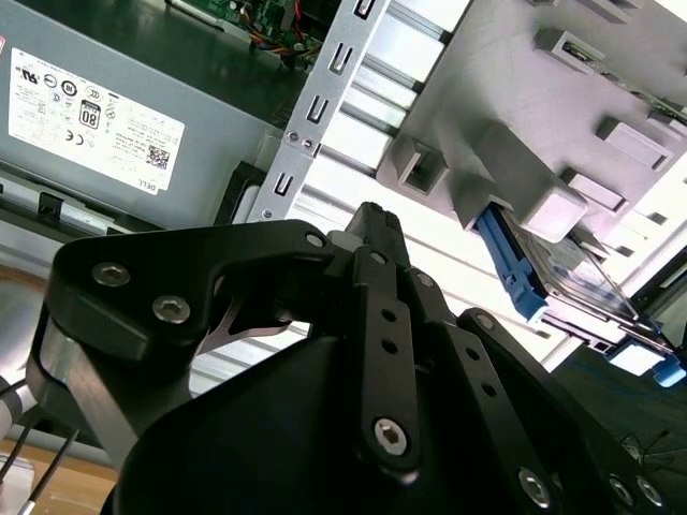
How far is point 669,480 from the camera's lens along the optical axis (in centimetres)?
198.6

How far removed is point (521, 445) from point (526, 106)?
1.049 feet

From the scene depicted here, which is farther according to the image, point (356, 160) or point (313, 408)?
point (356, 160)

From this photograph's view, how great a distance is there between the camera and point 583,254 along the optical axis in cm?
34.0

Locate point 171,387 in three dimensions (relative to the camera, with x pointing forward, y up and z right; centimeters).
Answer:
(7.5, -2.4, -3.0)

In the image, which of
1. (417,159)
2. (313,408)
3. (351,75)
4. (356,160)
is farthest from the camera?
(356,160)

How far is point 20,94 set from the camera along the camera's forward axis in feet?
0.631

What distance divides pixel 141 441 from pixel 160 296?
0.090ft

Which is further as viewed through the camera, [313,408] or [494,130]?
[494,130]

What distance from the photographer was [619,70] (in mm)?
314

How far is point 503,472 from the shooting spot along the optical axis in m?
0.065

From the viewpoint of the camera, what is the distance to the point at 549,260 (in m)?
0.284

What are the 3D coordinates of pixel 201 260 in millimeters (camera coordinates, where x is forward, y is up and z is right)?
(89, -1, -30)

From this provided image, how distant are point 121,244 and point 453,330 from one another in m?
0.075

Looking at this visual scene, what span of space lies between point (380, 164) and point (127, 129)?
0.709 ft

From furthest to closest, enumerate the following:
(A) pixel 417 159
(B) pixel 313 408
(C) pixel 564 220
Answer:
(A) pixel 417 159, (C) pixel 564 220, (B) pixel 313 408

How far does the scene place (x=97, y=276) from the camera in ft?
0.243

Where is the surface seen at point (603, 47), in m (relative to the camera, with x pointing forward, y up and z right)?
(0.307, 0.152, 0.191)

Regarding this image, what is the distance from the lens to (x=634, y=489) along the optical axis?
7.9 cm

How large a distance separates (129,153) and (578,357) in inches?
69.18

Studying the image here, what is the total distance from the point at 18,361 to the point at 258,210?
0.366 m

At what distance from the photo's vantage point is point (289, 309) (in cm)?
11.2

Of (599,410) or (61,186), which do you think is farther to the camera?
(599,410)
